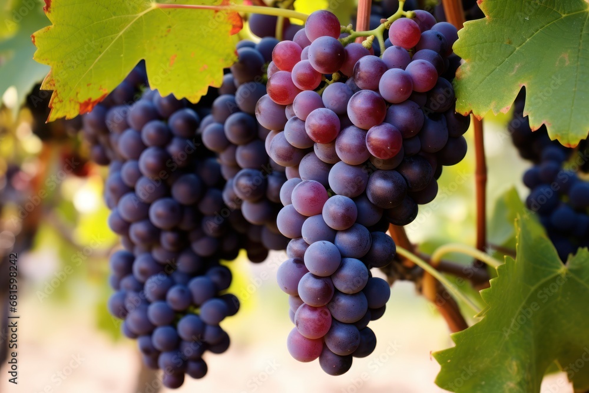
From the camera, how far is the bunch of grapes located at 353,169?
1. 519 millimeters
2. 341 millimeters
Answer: 2.
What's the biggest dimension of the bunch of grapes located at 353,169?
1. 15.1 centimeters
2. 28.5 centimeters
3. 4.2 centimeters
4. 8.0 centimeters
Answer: 1.
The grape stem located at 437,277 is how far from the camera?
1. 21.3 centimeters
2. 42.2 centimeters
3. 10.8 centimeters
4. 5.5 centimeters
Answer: 2.
